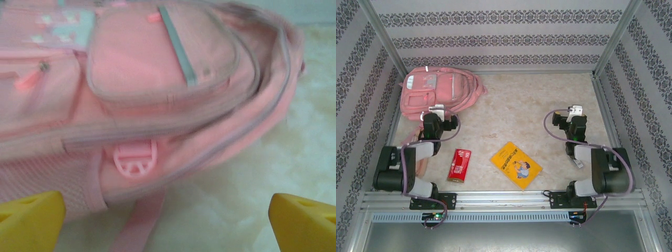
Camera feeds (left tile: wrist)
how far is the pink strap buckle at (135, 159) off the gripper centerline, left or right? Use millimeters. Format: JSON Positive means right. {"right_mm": -23}
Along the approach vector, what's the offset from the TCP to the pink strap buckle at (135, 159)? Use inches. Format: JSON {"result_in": 2.2}
